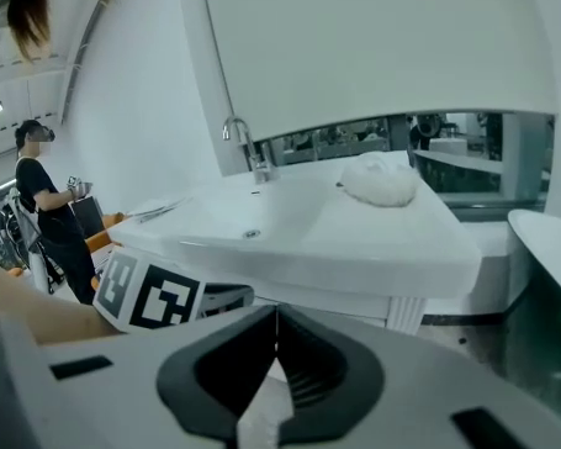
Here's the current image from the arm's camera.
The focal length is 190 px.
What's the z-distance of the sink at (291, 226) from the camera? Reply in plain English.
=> In camera coordinates, the sink at (291, 226) has a depth of 31.6 centimetres.
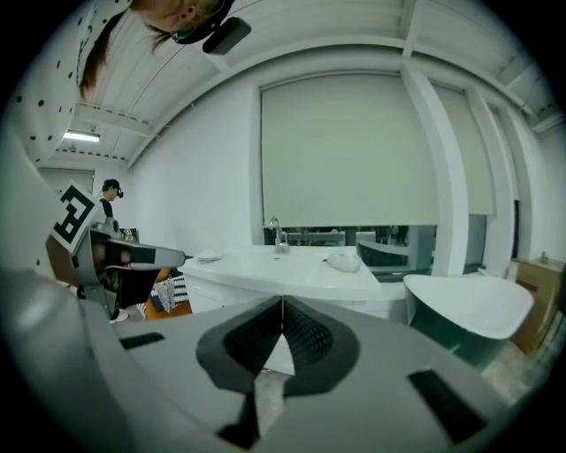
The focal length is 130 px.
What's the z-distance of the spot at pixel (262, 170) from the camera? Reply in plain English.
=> In camera coordinates, the spot at pixel (262, 170) has a depth of 118.7 centimetres.
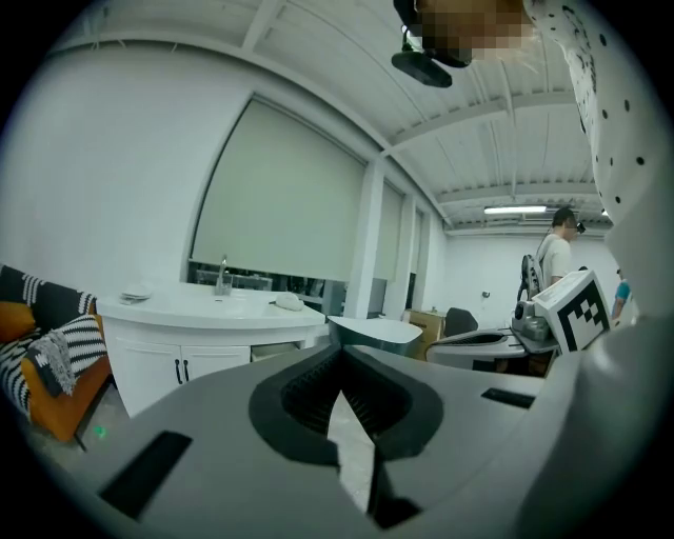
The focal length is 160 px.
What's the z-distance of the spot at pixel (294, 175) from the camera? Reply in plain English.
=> In camera coordinates, the spot at pixel (294, 175) has a depth of 134.7 centimetres.
